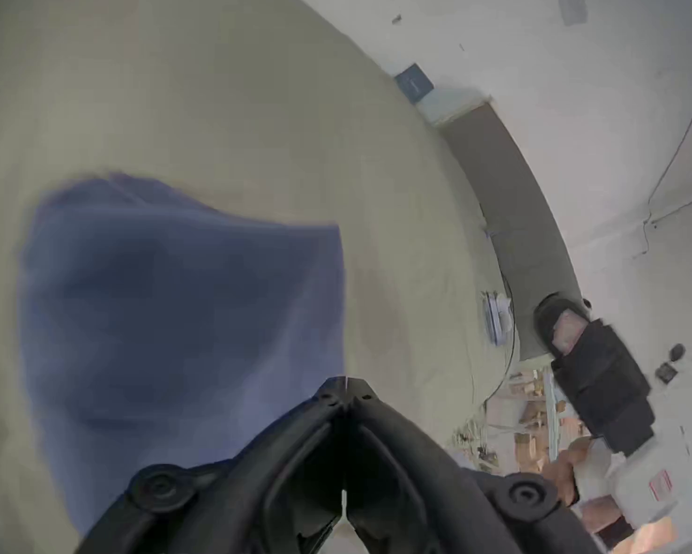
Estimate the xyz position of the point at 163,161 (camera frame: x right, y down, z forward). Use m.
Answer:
(-0.120, -0.075, 0.136)

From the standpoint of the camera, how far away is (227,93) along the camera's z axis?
0.628 ft

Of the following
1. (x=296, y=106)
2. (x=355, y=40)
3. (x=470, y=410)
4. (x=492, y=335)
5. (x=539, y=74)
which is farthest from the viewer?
(x=539, y=74)

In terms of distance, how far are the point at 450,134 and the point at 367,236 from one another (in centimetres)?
109.6

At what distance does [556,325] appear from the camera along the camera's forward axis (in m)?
0.133

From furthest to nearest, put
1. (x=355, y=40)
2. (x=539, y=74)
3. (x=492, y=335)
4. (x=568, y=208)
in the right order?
(x=568, y=208), (x=539, y=74), (x=355, y=40), (x=492, y=335)

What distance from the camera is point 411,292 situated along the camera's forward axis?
349mm

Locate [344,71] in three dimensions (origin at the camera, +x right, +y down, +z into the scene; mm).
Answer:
(-5, -425, 443)

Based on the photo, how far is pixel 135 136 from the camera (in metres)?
0.121

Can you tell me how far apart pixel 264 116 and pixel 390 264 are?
0.220 m

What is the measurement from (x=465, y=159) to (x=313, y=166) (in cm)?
102.0

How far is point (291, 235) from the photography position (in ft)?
0.689

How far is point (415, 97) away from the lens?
1.018 m

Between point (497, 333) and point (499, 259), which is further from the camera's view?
point (499, 259)

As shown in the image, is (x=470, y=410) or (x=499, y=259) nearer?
(x=470, y=410)

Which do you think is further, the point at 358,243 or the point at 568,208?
the point at 568,208

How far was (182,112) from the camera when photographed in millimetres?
152

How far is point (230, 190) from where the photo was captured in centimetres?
17.5

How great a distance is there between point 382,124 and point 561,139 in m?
1.729

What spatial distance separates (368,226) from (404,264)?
81mm

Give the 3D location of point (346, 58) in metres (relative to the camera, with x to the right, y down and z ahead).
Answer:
(-0.002, -0.531, 0.502)

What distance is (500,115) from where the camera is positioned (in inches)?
43.68

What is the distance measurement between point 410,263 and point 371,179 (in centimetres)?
13.1
